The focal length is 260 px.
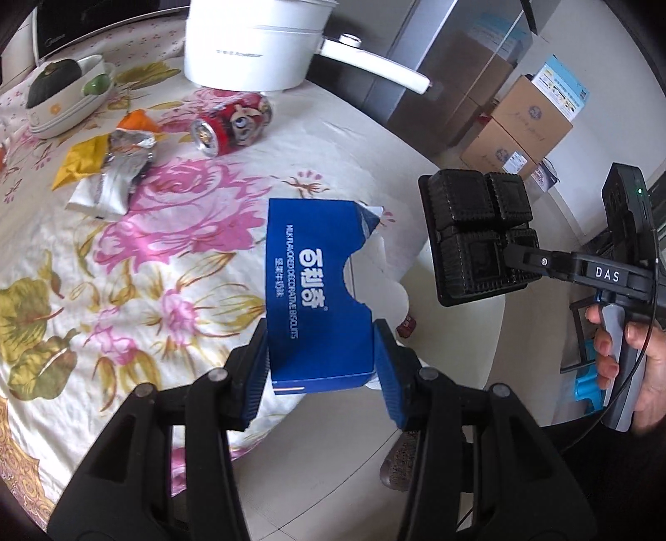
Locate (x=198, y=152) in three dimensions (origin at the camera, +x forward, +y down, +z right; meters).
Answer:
(0.236, -0.119, -0.133)

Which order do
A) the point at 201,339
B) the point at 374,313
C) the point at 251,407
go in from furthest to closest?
the point at 201,339 → the point at 374,313 → the point at 251,407

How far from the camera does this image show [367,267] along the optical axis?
0.390 ft

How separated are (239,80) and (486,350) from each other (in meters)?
0.52

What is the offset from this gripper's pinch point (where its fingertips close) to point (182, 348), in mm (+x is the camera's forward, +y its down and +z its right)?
(21, 26, -97)

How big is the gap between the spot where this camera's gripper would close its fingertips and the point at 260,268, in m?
0.09

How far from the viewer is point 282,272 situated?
11.1cm

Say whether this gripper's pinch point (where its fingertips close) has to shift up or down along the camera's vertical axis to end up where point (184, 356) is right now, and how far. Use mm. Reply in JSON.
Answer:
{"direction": "down", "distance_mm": 31}

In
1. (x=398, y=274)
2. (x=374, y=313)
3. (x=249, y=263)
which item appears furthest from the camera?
(x=398, y=274)

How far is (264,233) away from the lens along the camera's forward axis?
0.21 meters

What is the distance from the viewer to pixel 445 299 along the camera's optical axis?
0.17m

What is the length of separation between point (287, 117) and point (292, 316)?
30.0cm

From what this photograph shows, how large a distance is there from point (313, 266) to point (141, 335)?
5.49 inches

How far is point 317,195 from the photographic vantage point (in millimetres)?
250

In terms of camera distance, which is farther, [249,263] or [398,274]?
[398,274]

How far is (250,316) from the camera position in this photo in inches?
6.84

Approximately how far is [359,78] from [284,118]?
0.945 ft

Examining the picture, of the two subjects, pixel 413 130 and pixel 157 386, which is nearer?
pixel 157 386

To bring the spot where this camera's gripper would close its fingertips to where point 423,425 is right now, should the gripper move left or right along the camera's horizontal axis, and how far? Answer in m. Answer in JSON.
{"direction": "right", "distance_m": 0.031}

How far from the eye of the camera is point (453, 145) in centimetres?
108.1

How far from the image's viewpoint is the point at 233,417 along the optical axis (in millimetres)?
62

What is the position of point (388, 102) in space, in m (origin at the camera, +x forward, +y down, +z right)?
(0.442, -0.329, 0.138)

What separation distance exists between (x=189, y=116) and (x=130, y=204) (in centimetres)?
15.7

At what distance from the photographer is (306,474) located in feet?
1.18

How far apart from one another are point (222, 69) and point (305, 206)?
11.95 inches

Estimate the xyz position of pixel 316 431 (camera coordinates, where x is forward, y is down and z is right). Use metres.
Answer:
(0.409, 0.322, -0.009)

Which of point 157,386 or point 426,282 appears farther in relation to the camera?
point 426,282
